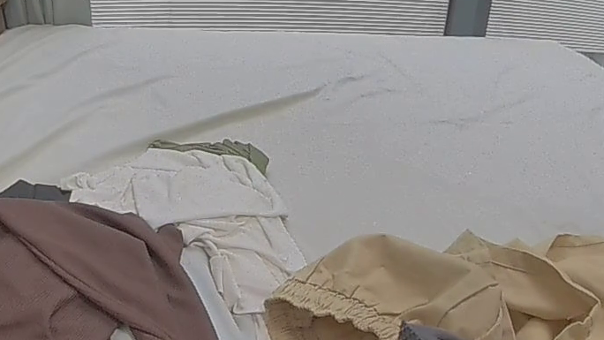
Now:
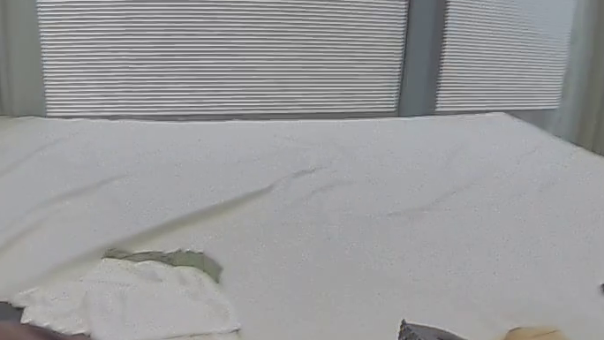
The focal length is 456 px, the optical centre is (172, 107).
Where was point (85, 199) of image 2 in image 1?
[130, 97]
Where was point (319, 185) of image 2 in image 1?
[365, 91]
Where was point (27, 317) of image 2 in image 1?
[74, 198]
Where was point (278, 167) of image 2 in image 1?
[324, 74]
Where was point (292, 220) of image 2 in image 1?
[338, 121]
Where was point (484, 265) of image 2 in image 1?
[531, 176]
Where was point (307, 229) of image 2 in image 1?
[353, 130]
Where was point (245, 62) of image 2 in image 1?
out of view
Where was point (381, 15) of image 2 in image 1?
out of view
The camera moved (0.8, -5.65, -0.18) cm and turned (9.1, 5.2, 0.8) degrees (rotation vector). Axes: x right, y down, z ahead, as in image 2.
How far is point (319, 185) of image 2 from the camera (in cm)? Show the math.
Match in image 1: (365, 91)
Lens distortion: too large to triangulate
Depth by eye ≈ 95.2 cm
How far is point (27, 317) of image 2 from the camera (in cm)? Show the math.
Match in image 1: (74, 198)
Lens distortion: too large to triangulate
Depth by eye ≈ 50.5 cm
